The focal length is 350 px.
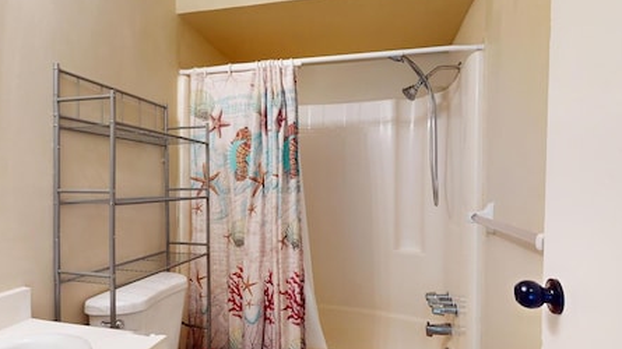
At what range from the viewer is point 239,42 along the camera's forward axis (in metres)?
2.13

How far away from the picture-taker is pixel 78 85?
122 cm

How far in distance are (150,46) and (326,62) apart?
798mm

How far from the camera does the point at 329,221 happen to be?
2.47 metres

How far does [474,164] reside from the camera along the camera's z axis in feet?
5.09

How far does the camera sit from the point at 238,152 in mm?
1681

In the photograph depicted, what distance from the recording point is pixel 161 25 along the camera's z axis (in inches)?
65.7

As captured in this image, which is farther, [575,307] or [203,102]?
[203,102]

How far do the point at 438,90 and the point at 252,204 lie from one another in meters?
1.38

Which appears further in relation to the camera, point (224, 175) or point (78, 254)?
point (224, 175)

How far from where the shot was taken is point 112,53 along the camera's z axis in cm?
137

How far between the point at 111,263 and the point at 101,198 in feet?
0.93

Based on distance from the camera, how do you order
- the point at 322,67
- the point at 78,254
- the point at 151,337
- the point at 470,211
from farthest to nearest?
the point at 322,67
the point at 470,211
the point at 78,254
the point at 151,337

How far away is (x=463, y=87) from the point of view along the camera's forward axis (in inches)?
68.1

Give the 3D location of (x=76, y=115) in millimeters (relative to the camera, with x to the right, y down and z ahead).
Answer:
(-801, -200, 1195)

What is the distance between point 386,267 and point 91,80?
193 centimetres

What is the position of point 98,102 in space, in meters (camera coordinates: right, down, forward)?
(-0.79, -0.26, 1.31)

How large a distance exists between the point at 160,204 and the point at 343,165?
1253mm

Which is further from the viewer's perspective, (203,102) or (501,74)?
(203,102)

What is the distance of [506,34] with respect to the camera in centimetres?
119

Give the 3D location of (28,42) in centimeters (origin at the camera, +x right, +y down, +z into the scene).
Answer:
(-84, -39, 105)

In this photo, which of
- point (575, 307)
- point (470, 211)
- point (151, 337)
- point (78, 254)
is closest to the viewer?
point (575, 307)

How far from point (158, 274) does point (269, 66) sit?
105cm
